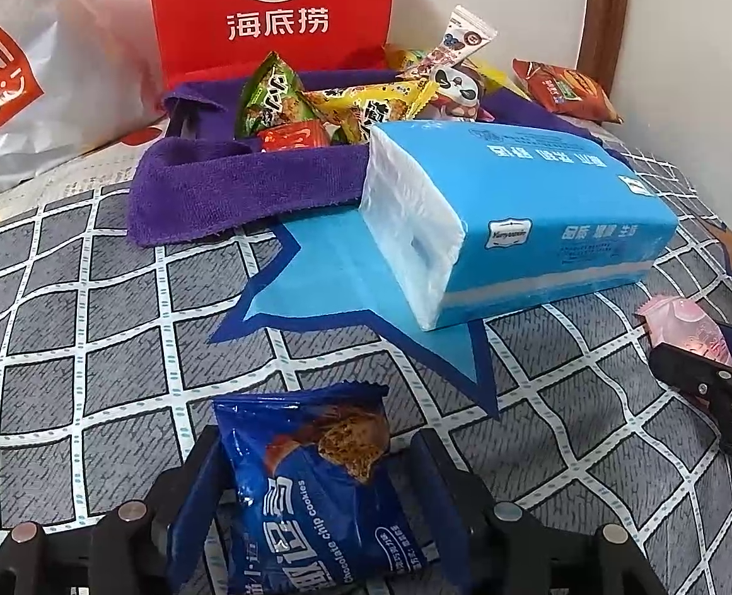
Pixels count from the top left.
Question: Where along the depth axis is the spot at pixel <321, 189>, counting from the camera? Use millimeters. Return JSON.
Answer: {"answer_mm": 188}

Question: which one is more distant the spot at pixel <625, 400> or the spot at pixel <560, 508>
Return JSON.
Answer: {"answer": "spot at pixel <625, 400>"}

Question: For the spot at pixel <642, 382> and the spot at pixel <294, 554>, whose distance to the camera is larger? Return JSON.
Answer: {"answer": "spot at pixel <642, 382>"}

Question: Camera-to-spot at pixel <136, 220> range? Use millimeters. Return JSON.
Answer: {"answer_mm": 174}

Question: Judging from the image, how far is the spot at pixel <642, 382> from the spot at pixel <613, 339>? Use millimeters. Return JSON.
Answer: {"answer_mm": 26}

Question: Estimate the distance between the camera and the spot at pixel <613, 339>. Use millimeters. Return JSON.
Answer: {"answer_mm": 164}

